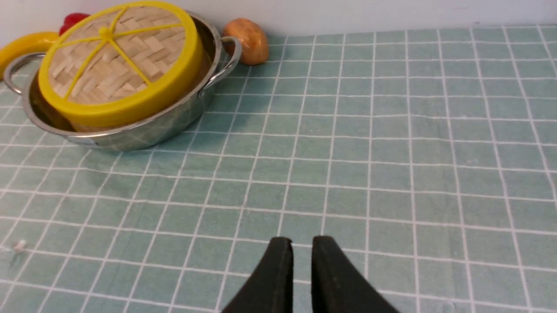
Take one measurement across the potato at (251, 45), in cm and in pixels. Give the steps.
Physical span ≈ 8.0 cm
Endpoints: (234, 19), (262, 62)
Apparent span = √((262 - 234)² + (62 - 19)²) = 51 px
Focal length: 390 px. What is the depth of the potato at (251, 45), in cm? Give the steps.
Depth = focal length · physical span / apparent span = 390 · 8.0 / 51 = 61.2 cm
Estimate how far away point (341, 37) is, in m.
0.649
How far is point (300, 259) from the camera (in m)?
0.413
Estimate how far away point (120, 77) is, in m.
0.501
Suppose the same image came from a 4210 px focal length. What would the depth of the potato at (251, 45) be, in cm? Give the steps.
Depth = focal length · physical span / apparent span = 4210 · 8.0 / 51 = 660.4 cm
